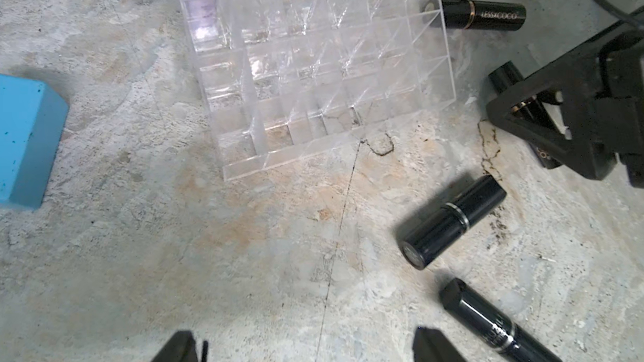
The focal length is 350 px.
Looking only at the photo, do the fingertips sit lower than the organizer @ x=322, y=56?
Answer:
Yes
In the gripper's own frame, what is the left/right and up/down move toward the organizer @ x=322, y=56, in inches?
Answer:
Right by 0.4 in, up by 1.2 in
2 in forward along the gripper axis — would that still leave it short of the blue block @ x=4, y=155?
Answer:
Yes
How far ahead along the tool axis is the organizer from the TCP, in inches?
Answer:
About 7.1 in
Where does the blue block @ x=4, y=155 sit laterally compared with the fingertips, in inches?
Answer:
Left by 5.5 in
